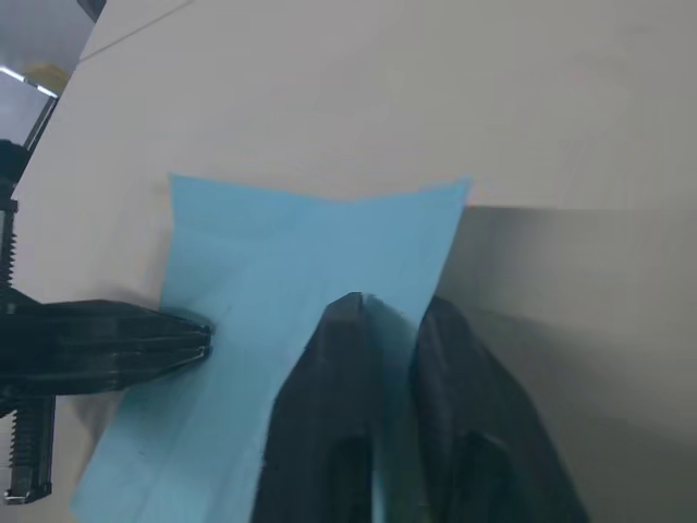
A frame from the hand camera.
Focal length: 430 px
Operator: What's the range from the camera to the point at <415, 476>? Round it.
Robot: I'd say 8cm.
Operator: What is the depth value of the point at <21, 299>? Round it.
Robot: That's 16cm.
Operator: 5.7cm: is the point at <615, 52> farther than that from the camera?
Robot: Yes.
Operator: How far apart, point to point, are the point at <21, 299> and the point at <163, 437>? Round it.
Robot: It's about 7cm.
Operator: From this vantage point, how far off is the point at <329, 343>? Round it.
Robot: The point at <329, 343> sits about 7cm away.
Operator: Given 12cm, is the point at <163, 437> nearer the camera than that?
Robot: No.
